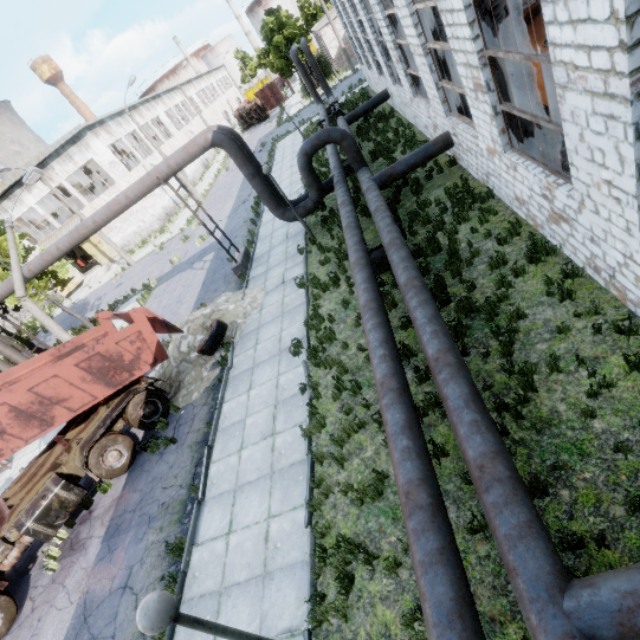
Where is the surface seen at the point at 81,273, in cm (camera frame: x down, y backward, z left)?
(-483, -4207, 2541)

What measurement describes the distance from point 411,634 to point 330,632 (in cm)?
130

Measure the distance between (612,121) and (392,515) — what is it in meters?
6.36

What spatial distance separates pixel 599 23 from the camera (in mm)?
4027

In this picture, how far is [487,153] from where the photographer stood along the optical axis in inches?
387

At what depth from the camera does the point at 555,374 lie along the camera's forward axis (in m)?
6.23

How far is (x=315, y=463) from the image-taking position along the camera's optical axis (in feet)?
24.4

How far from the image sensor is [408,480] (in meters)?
5.01

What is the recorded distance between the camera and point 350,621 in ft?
17.7

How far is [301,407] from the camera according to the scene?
364 inches

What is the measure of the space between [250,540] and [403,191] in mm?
12601

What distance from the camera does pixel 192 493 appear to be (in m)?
9.17

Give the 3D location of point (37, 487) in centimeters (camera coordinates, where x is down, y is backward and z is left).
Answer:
(457, -1052, 763)

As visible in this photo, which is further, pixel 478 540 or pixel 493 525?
pixel 478 540

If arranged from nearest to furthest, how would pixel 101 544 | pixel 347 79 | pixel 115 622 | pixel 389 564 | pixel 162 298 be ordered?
pixel 389 564 → pixel 115 622 → pixel 101 544 → pixel 162 298 → pixel 347 79

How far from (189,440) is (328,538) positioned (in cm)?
587

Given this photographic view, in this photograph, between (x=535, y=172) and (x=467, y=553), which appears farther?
(x=535, y=172)

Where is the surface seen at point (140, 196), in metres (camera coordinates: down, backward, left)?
(-4.82, -15.54, 7.05)

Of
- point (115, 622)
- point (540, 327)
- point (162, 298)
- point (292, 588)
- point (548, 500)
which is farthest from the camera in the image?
point (162, 298)

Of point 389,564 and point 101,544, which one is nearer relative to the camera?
point 389,564

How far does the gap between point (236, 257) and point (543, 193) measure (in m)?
13.6

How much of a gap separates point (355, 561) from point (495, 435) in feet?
10.3

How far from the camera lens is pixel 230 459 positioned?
9374mm
